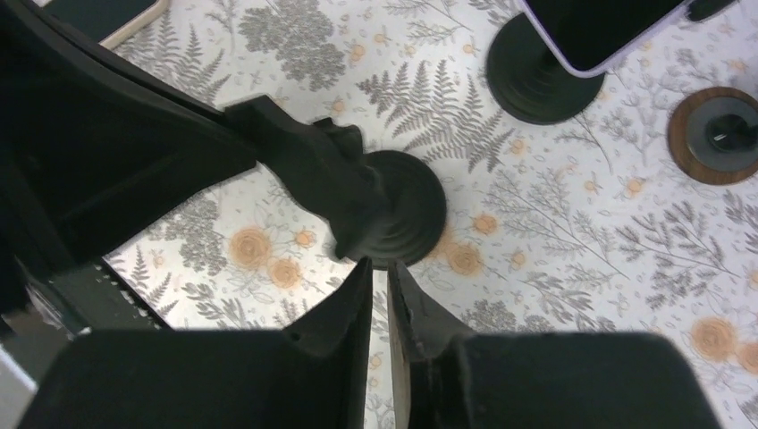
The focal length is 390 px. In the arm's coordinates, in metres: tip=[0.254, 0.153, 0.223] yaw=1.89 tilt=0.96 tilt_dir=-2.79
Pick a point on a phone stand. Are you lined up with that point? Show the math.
Phone stand: pixel (541, 93)
Spot straight below the gripper: (393, 256)
Error right in the image ≈ 0.138 m
Error up in the image ≈ 0.151 m
Image right, in the arm's axes = (cos(yaw), sin(yaw)) = (cos(1.89), sin(1.89)) = (-0.314, 0.949)
Image up, in the arm's axes = (-sin(yaw), cos(yaw)) = (-0.949, -0.314)
Move = error right × image right + error up × image up = 0.138 × (-0.314, 0.949) + 0.151 × (-0.949, -0.314) = (-0.187, 0.084) m
New position = tip + move = (0.254, 0.153) + (-0.187, 0.084) = (0.067, 0.237) m
Distance to move = √((-0.187)² + 0.084²) = 0.205 m
Lined up (within 0.02 m)? 0.205 ≥ 0.02, so no
